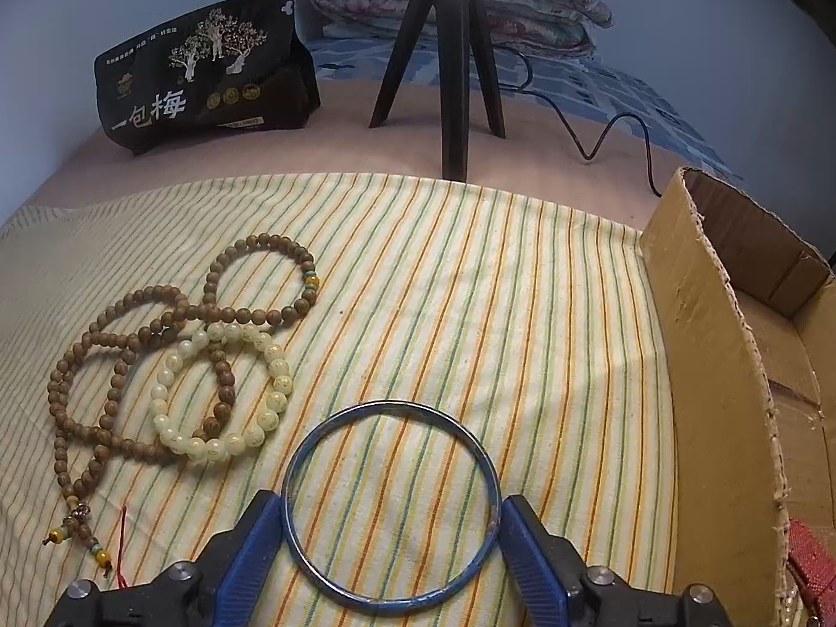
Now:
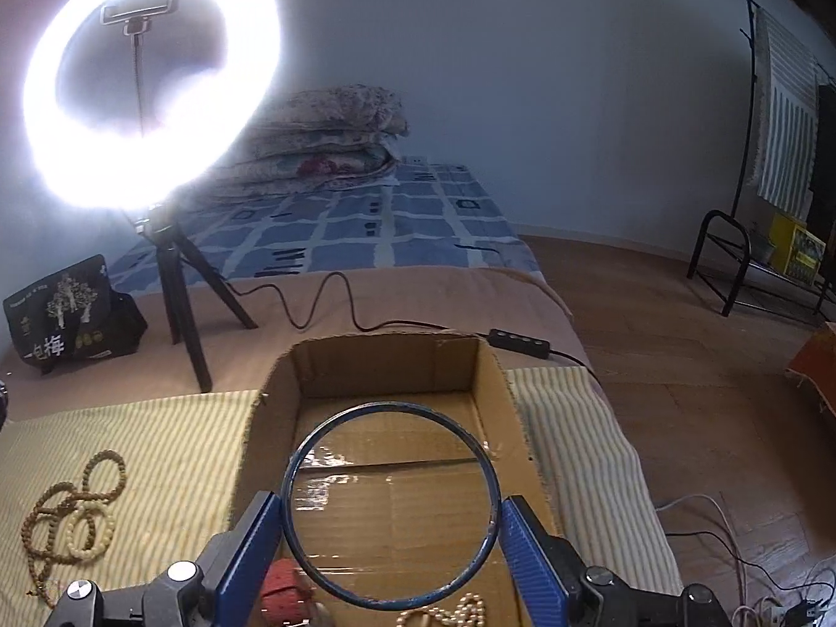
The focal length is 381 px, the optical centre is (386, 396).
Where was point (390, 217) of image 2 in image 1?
[602, 95]
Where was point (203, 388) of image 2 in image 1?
[459, 177]
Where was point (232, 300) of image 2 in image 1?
[493, 93]
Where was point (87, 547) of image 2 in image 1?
[211, 430]
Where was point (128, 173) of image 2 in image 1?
out of view
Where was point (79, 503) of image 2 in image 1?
[195, 327]
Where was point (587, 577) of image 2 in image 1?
on the gripper
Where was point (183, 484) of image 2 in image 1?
[475, 319]
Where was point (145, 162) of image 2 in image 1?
out of view
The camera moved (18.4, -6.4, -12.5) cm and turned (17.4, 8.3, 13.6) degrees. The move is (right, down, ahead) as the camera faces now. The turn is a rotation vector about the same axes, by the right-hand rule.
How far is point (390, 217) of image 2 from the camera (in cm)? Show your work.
In image 1: (602, 95)
Lens distortion: too large to triangulate
Depth by eye ~ 77.2 cm
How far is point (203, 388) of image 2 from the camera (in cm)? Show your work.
In image 1: (459, 177)
Lens distortion: too large to triangulate
Depth by eye ~ 38.1 cm
